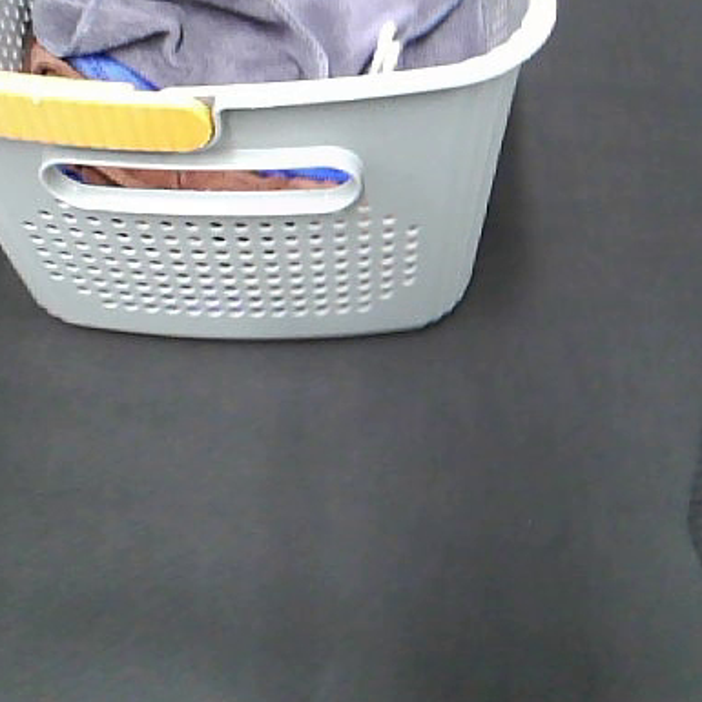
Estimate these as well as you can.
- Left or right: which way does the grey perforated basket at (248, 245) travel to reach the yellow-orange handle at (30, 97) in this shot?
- Left
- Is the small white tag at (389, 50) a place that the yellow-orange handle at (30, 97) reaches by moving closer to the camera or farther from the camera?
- Farther
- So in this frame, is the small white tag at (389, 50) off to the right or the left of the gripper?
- Right
